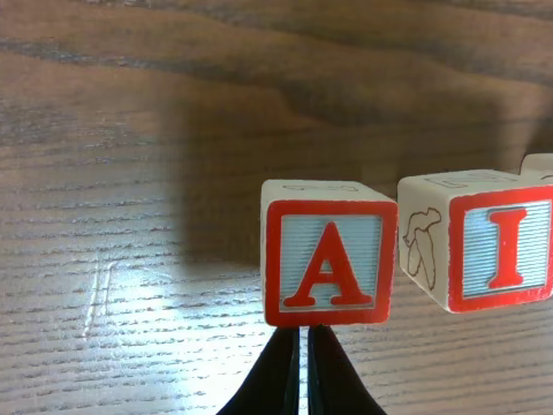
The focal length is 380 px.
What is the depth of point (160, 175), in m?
0.10
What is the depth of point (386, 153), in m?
0.11
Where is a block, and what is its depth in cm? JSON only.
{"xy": [327, 219], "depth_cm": 8.0}
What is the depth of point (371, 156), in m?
0.11
